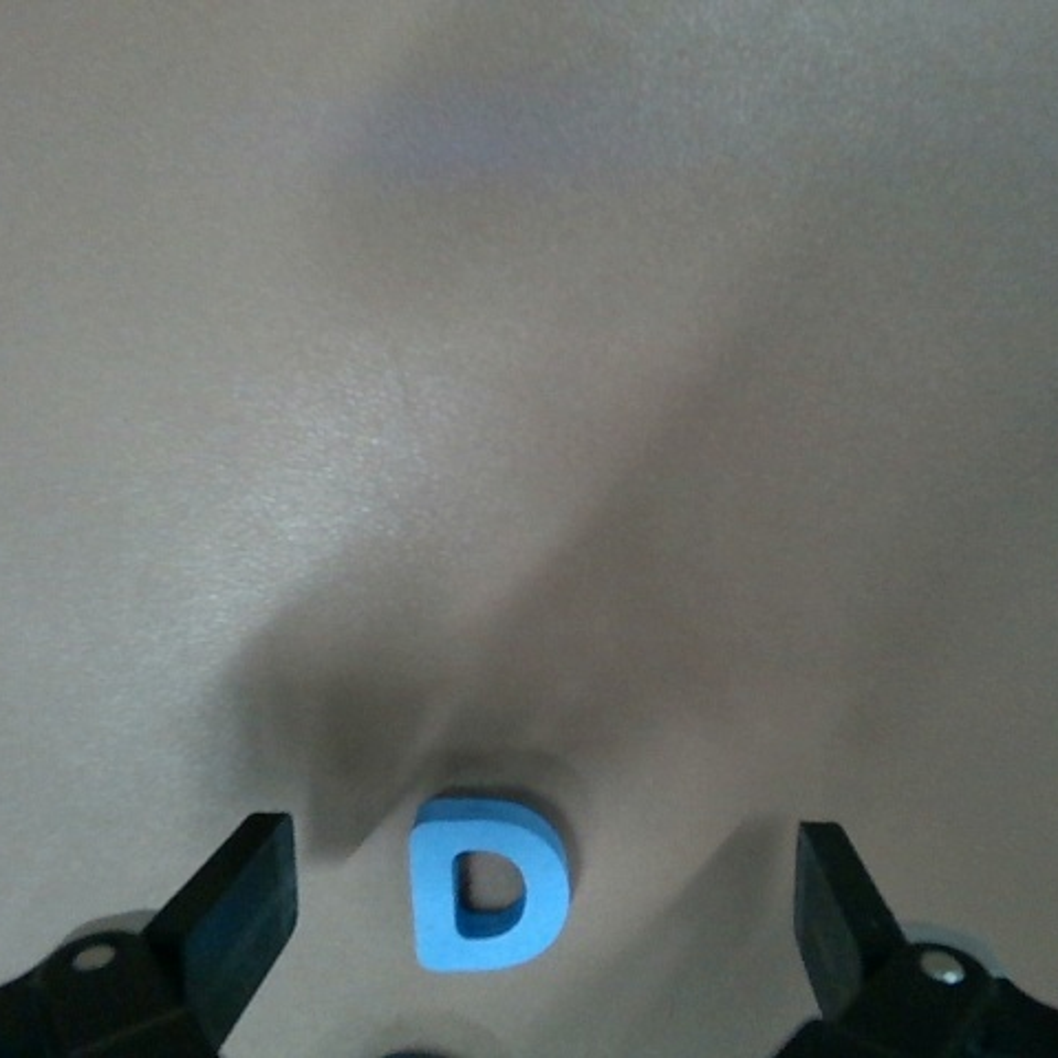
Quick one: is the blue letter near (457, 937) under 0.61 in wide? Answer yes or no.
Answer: no
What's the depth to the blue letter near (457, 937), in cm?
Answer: around 15.7 cm
